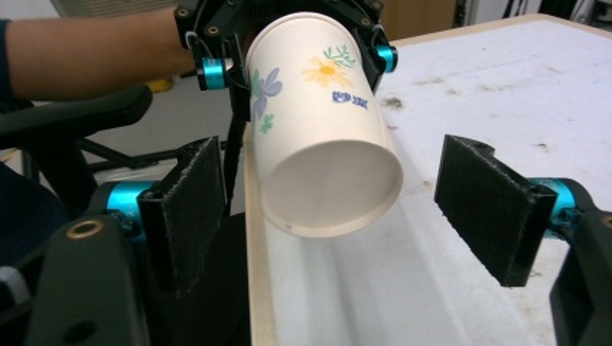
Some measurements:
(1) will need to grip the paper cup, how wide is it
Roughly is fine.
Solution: Roughly 5 centimetres
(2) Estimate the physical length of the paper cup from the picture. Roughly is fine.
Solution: Roughly 10 centimetres
